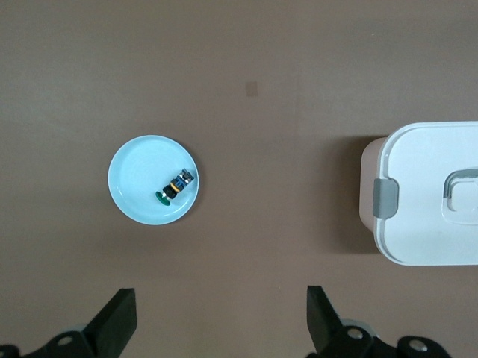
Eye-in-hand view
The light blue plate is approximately 0.187 m in width.
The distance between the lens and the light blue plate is 0.606 m.
